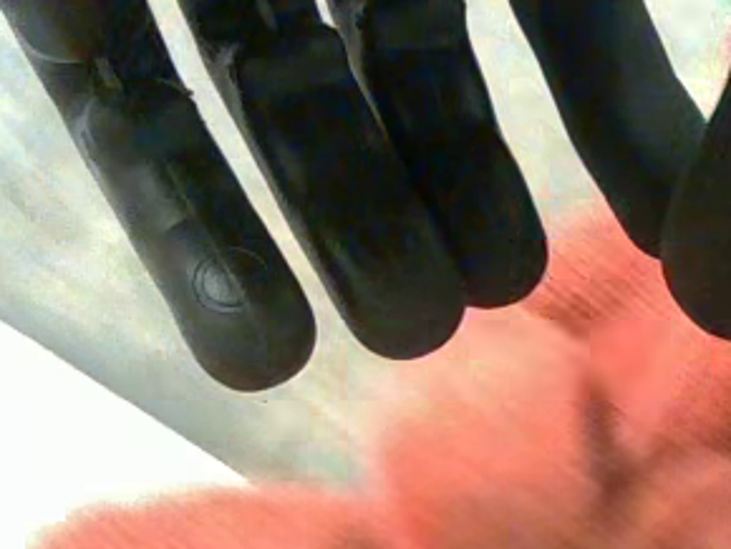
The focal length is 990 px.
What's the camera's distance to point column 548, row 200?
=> 0.467 m.
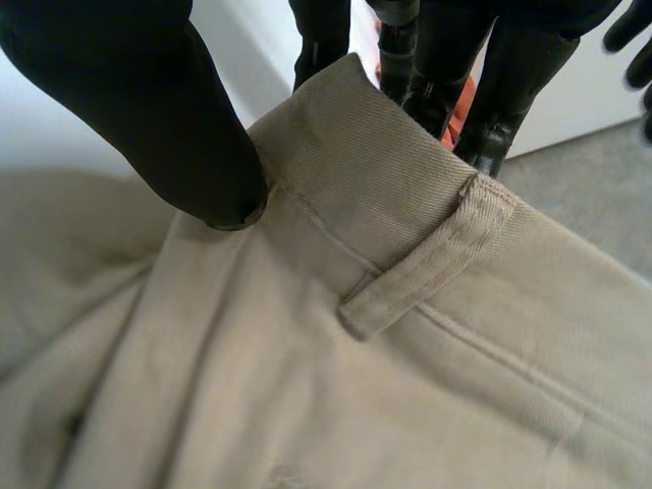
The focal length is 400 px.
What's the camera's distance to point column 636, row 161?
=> 0.679 m.
